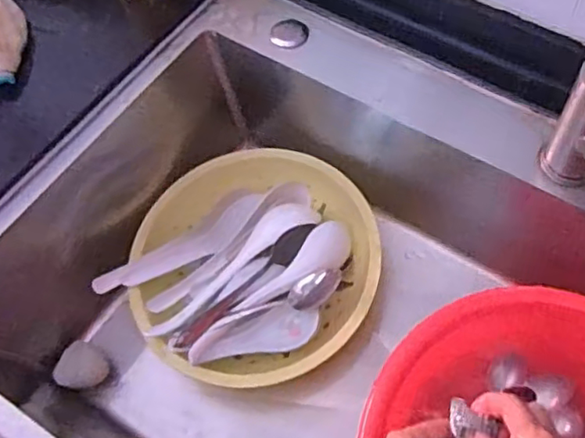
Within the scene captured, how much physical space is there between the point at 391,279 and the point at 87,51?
0.628m

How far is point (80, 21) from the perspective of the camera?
38.62 inches

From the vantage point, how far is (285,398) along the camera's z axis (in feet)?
2.146

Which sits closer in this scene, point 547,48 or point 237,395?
point 547,48

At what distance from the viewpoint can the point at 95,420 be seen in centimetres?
66.6

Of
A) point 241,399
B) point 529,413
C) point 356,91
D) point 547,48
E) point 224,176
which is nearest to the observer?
point 529,413

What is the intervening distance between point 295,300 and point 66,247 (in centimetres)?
25.7

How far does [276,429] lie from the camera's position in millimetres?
636

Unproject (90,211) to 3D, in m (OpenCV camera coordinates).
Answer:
(-0.217, -0.011, 0.712)

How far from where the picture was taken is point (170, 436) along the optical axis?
2.114 feet

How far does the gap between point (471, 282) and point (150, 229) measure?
352 mm

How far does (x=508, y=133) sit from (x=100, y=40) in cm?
71.9

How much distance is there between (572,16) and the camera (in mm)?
461

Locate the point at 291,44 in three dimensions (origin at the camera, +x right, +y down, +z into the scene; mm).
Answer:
(0, -173, 599)

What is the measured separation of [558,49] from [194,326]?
0.426 m

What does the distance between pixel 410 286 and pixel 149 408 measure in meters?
0.296

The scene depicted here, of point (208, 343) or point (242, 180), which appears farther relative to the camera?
point (242, 180)

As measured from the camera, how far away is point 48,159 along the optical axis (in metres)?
0.580

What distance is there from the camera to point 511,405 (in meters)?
0.426

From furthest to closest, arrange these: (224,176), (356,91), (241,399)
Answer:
(224,176) → (241,399) → (356,91)

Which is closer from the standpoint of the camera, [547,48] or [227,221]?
[547,48]

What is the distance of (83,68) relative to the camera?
1.008 meters

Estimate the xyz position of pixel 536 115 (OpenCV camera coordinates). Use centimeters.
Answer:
(22.1, -9.4, 52.6)
